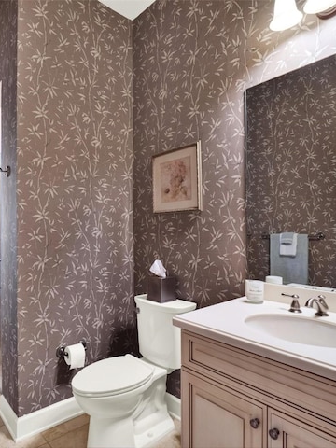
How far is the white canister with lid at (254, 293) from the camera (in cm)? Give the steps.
Endpoints: (254, 280), (254, 303)
True size ≈ 11.5 cm
Apparent size = 303 - 280 = 23 px
Focal length ≈ 290 px
Depth = focal length · true size / apparent size = 290 · 11.5 / 23 = 145.0 cm
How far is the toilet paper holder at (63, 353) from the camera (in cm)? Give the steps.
Endpoints: (56, 352), (86, 345)
True size ≈ 20.0 cm
Apparent size = √((86 - 56)² + (352 - 345)²) = 31 px
Depth = focal length · true size / apparent size = 290 · 20.0 / 31 = 187.1 cm
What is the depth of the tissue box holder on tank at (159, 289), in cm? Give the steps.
Endpoints: (147, 290), (176, 290)
True size ≈ 18.8 cm
Apparent size = 176 - 147 = 29 px
Depth = focal length · true size / apparent size = 290 · 18.8 / 29 = 188.0 cm
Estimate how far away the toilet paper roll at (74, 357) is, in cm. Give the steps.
Endpoints: (74, 344), (74, 369)
True size ≈ 15.7 cm
Apparent size = 369 - 344 = 25 px
Depth = focal length · true size / apparent size = 290 · 15.7 / 25 = 182.1 cm
